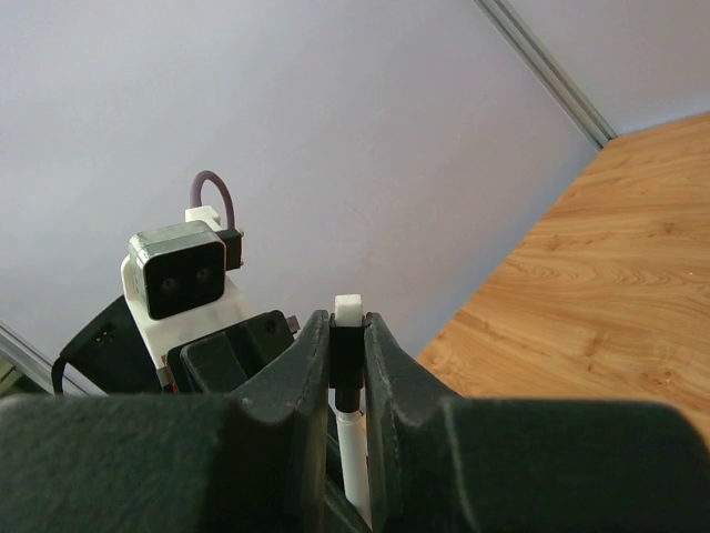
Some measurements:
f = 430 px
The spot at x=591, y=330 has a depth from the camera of 49 cm.
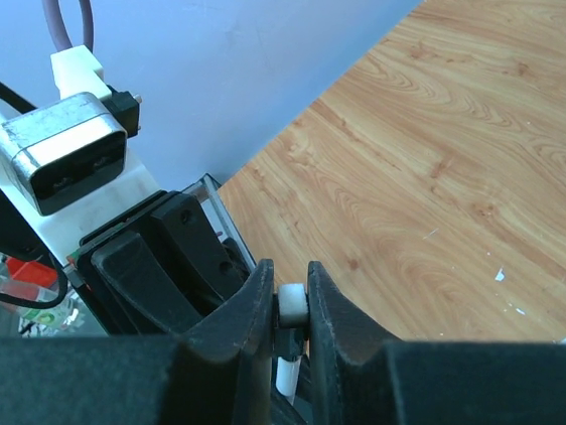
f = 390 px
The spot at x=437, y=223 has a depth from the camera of 47 cm.
